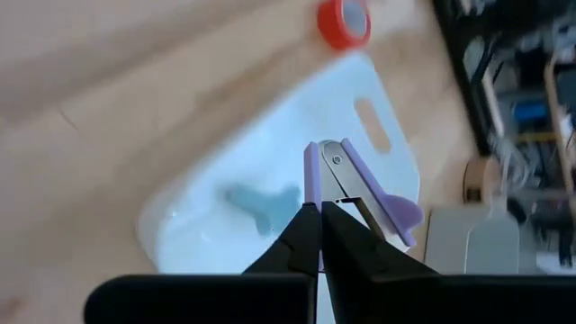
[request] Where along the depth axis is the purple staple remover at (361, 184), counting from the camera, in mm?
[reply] 119 millimetres
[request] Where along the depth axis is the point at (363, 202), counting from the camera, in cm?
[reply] 11.6 centimetres
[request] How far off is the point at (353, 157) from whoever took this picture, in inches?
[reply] 4.9 inches
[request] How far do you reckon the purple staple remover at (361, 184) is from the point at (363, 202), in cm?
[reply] 0.8 centimetres
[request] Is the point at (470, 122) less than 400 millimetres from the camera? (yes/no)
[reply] No
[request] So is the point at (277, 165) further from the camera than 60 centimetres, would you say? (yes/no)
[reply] No
